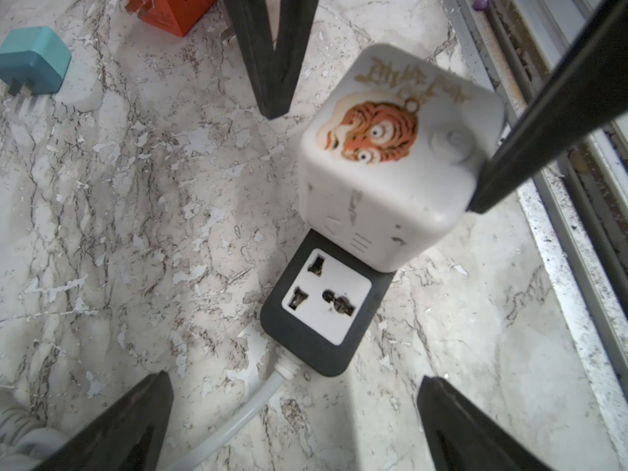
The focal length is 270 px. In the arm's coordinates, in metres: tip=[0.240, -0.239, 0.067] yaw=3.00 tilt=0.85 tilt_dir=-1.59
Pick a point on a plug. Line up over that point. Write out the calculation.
Plug: at (319, 309)
Where the gripper would land: (307, 374)
Error right in the picture: about 0.010 m
Error up in the picture: about 0.030 m
Picture right, in the arm's axes = (cos(yaw), sin(yaw)) = (cos(3.00), sin(3.00)) = (-0.990, 0.141)
Picture up, in the arm's axes = (-sin(yaw), cos(yaw)) = (-0.141, -0.990)
Move = error right * picture right + error up * picture up = 0.010 * (-0.990, 0.141) + 0.030 * (-0.141, -0.990) = (-0.014, -0.028) m
Target = tip + move = (0.240, -0.239) + (-0.014, -0.028) = (0.226, -0.267) m
Length of the move = sqrt((-0.014)^2 + (-0.028)^2) = 0.031 m
Lined up before moving (within 0.02 m)? 0.031 >= 0.02, so no
